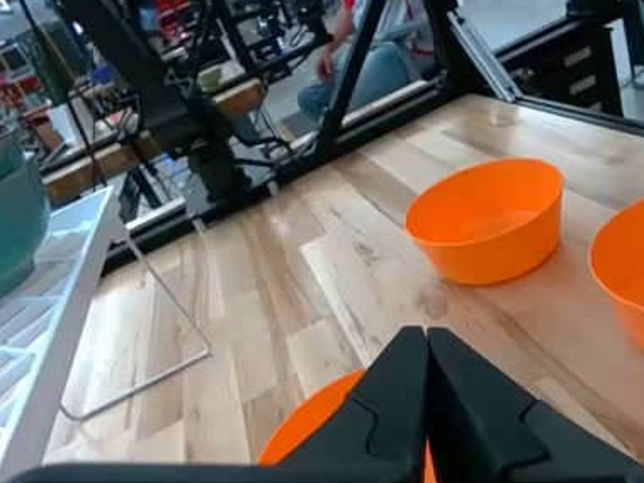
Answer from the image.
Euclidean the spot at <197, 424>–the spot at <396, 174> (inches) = 14.3
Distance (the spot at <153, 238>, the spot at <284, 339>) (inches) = 15.0
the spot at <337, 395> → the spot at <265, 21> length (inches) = 81.7
